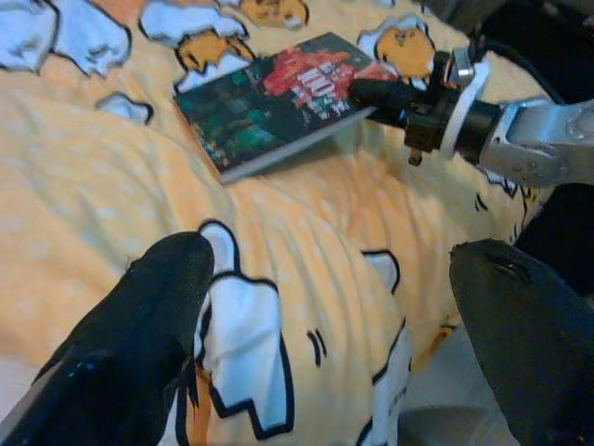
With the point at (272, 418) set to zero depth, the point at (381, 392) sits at 7.6 centimeters.
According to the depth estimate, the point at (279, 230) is 30.8 centimeters from the camera.
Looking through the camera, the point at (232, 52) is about 45.4 centimeters away.
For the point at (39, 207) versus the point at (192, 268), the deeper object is the point at (39, 207).
